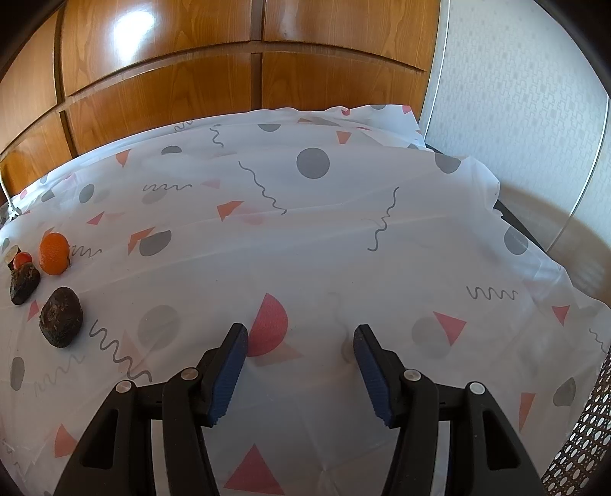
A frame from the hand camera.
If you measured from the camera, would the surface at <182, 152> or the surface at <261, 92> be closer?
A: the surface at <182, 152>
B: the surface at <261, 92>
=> A: the surface at <182, 152>
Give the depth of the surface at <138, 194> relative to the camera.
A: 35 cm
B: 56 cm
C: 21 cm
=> C: 21 cm
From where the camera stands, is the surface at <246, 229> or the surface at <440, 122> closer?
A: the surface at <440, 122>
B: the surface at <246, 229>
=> B: the surface at <246, 229>
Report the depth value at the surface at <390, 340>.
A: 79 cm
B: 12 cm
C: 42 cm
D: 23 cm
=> B: 12 cm
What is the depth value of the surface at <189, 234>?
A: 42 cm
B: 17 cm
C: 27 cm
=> B: 17 cm
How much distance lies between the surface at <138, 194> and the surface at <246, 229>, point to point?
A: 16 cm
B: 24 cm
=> A: 16 cm
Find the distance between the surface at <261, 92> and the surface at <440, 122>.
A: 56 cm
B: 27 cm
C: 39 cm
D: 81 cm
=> C: 39 cm
